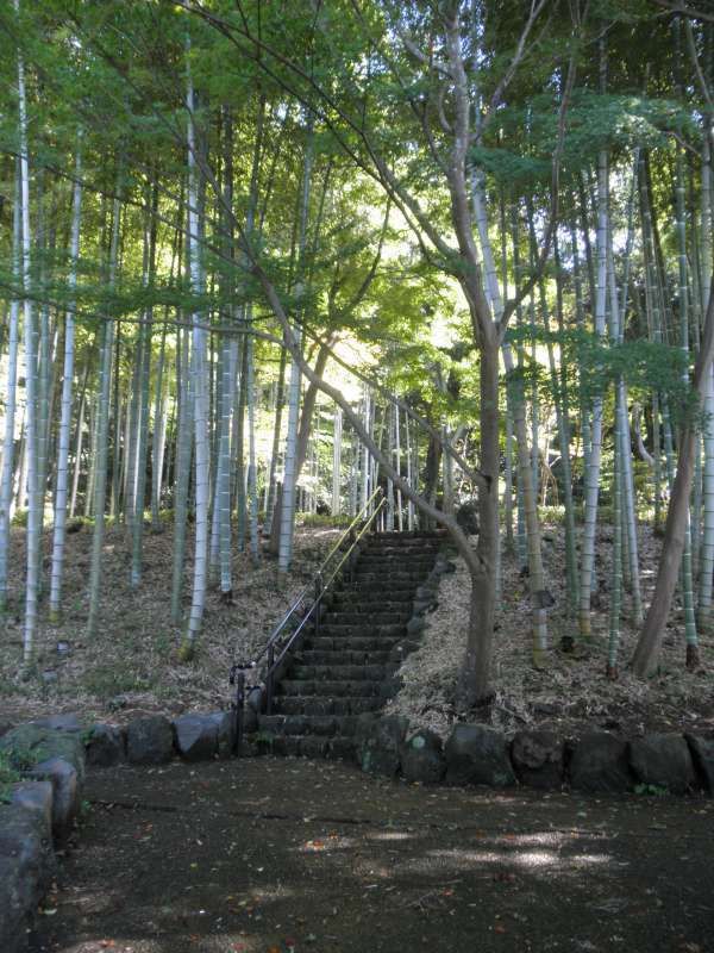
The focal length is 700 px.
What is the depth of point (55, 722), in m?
4.86
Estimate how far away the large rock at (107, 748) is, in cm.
481.2
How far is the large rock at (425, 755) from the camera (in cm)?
445.7
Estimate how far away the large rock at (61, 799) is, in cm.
321.3
